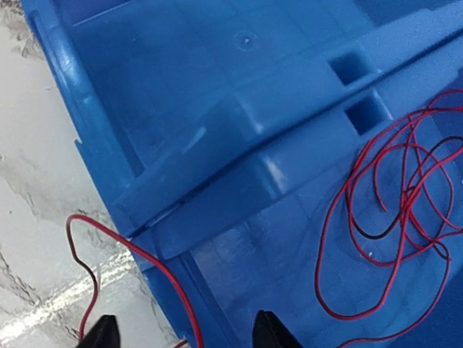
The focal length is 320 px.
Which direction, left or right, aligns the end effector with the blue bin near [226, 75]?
right

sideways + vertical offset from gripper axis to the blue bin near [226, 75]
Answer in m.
0.024 to the right, 0.055 up

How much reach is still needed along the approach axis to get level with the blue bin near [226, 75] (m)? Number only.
0.128

